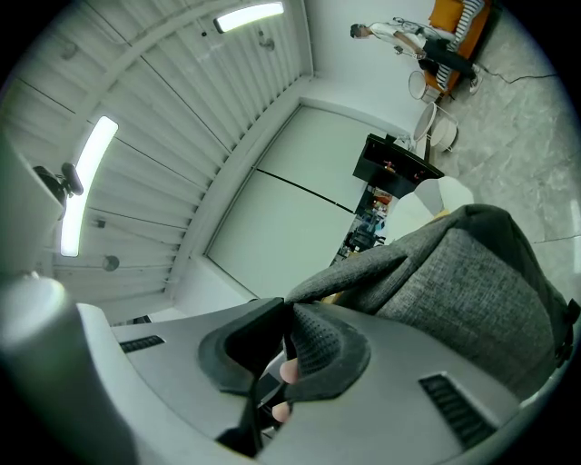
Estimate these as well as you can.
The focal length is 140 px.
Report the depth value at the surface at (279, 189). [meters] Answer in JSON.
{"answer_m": 2.070}
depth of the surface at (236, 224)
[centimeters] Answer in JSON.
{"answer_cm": 212.1}
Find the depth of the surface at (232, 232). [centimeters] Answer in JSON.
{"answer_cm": 211.3}
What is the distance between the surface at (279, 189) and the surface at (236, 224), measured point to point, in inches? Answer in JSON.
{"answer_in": 34.8}
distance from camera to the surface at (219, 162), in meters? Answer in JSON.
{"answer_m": 1.916}
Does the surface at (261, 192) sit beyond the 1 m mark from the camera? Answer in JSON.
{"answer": true}
